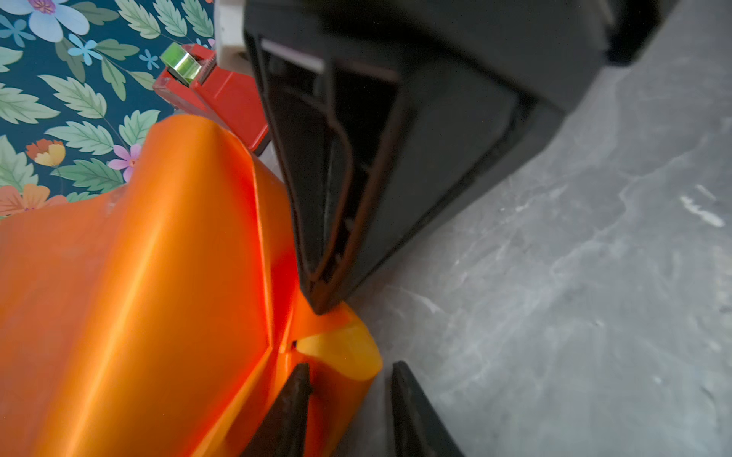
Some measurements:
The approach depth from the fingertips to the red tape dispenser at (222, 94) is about 0.164 m.
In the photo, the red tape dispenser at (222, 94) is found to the left of the gripper.
